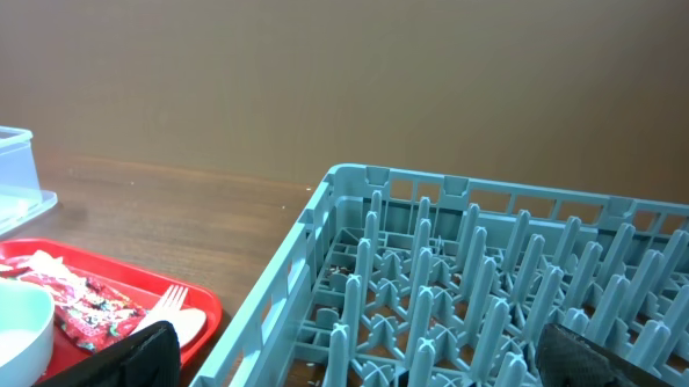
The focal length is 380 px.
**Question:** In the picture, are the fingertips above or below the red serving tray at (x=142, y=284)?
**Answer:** In the picture, the fingertips are below the red serving tray at (x=142, y=284).

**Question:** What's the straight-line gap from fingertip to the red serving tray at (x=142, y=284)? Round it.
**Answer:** I estimate 36 cm.

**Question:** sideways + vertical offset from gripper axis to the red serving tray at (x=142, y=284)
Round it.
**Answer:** You'd move 22 cm left and 16 cm down.

